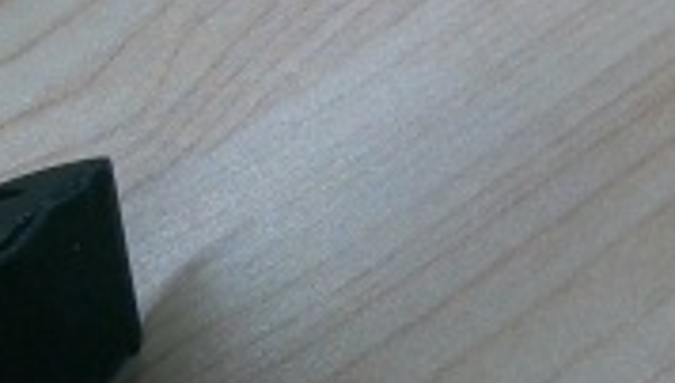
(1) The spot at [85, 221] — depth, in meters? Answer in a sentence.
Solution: The camera is separated from the spot at [85, 221] by 0.084 meters.
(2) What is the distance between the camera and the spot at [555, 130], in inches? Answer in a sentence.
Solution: The depth of the spot at [555, 130] is 4.1 inches.
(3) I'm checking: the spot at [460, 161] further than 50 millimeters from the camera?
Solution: Yep.
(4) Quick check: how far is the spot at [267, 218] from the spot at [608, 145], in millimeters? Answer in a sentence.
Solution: A string stretched from the spot at [267, 218] to the spot at [608, 145] would measure 45 millimeters.
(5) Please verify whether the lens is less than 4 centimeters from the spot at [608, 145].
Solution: Nope.
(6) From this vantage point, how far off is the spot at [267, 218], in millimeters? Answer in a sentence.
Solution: The spot at [267, 218] appears at a camera distance of 106 millimeters.
